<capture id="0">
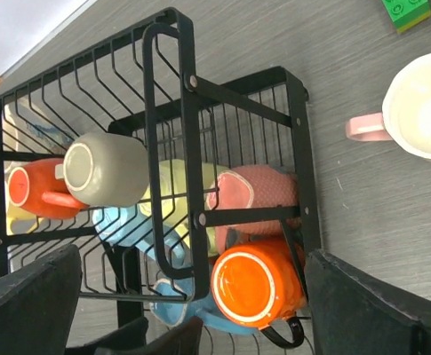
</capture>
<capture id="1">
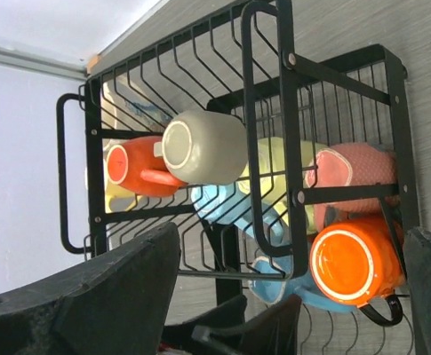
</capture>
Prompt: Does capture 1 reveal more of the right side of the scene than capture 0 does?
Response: no

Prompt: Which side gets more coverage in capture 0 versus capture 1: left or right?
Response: right

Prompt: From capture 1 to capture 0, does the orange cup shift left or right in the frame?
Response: left

